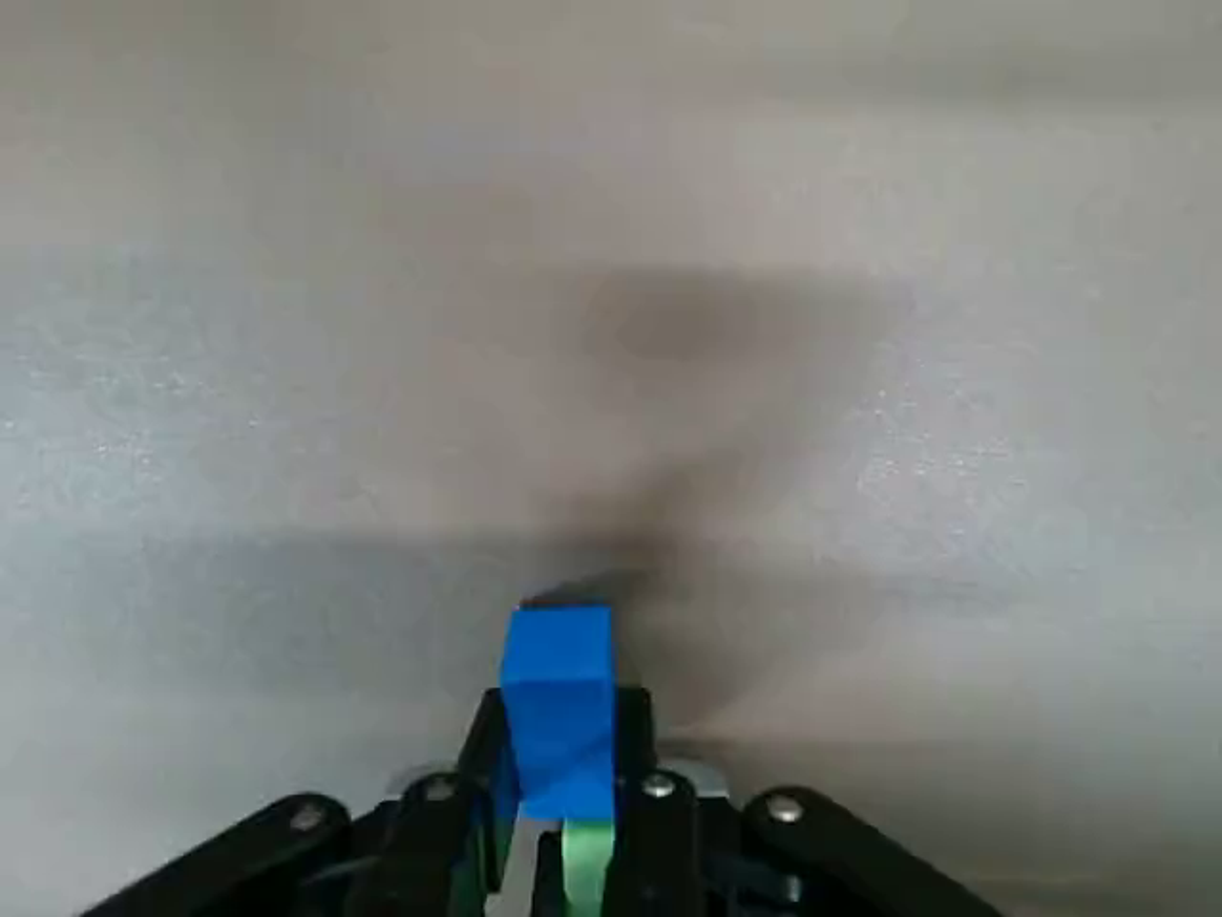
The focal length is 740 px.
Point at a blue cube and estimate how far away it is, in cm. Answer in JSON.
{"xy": [560, 698], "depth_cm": 12.3}
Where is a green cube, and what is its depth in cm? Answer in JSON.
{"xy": [583, 860], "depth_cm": 13.8}
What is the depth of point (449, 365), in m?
0.123
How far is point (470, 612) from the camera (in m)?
0.145
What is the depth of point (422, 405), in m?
0.126
